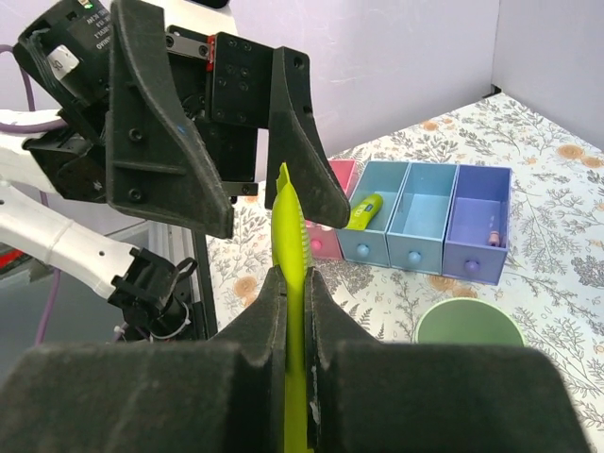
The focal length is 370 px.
**Estimate the camera's range to the surface at (401,102). Give it in cm.**
80.5 cm

**How far back from the lens is the surface at (547,207) in cm?**
57.2 cm

**In terms of depth, which comes first from the camera: the surface at (584,411) or the surface at (68,47)?**
the surface at (68,47)

**Check if the surface at (276,317) is closer to camera than the surface at (94,258).**
yes

**how far away is the surface at (401,102) from the surface at (94,258)
Give it in cm.**
66.6 cm

**Based on this photo, what's the distance between the surface at (53,56) and the surface at (68,47) in cm?**
1.0 cm

**If I drew a straight line from the surface at (547,207) to the surface at (584,411), how long would it be in cm?**
30.6 cm

